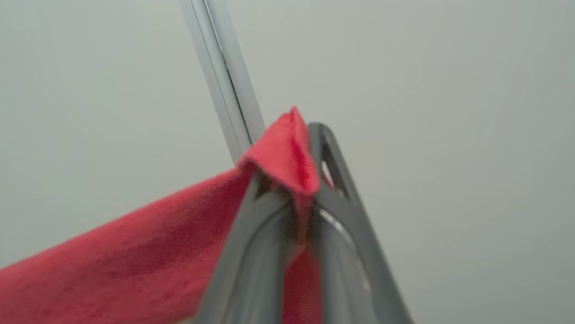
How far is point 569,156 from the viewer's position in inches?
24.29

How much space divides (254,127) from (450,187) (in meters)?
0.339

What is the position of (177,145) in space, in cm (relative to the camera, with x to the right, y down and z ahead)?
(-19.8, -3.1, 76.3)

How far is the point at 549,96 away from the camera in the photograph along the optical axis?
24.01 inches

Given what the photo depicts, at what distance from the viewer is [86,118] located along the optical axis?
2.604 feet

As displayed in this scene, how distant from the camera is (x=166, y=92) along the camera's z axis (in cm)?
75.6

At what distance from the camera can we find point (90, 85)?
785mm

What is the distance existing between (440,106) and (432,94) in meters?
0.023

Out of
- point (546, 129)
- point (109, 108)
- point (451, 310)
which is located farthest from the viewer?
point (109, 108)

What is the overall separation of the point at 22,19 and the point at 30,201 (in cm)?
35.2

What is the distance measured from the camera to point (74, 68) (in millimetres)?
788

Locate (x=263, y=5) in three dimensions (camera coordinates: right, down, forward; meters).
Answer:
(-0.042, -0.268, 0.694)

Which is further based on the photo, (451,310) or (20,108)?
(20,108)

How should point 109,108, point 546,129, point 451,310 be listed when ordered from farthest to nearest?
point 109,108
point 451,310
point 546,129

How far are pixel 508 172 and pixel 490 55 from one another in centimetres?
18.4

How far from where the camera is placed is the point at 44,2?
30.94 inches

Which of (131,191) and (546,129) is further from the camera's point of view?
(131,191)

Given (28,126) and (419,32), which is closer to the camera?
(419,32)

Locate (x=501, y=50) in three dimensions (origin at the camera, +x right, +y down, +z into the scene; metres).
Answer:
(0.331, -0.173, 0.616)

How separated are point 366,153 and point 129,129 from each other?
43.1 cm

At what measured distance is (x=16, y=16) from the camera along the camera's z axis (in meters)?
0.801

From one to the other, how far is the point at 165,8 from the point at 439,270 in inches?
25.59

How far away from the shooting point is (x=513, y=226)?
0.651m
